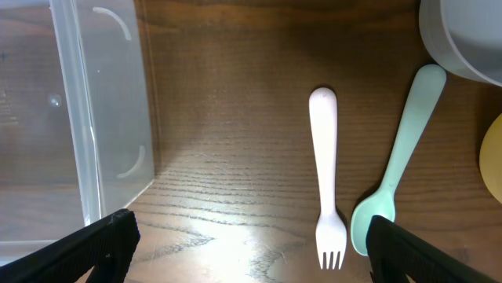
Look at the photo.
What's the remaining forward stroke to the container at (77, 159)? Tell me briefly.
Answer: 0.134 meters along the approach axis.
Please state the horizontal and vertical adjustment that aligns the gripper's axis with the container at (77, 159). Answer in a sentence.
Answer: It's 0.161 meters left and 0.043 meters down.
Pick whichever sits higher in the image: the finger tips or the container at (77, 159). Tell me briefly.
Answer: In the image, the container at (77, 159) appears higher than the finger tips.
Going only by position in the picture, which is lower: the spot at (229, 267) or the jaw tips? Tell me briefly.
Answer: In the picture, the spot at (229, 267) appears lower than the jaw tips.
